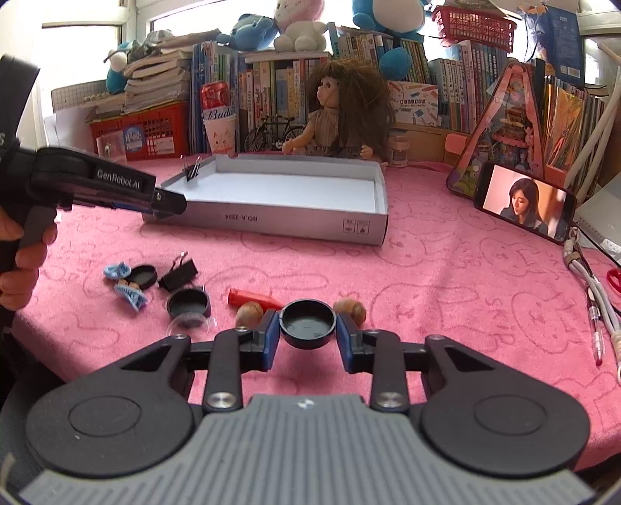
Comparing how far the point at column 447, row 181 and the binder clip at column 179, row 274 are from the camera, the nearer is the binder clip at column 179, row 274.
The black round cap at column 307, row 325 appears at a camera distance of 0.153 metres.
The distance of the black round cap at column 307, row 325 from the phone at column 524, row 204 is about 0.386 metres.
The estimated depth of the point at column 392, row 412 from the camera is 0.054 metres.
Judging by eye, the point at column 468, row 369 is 0.069 metres from the camera.
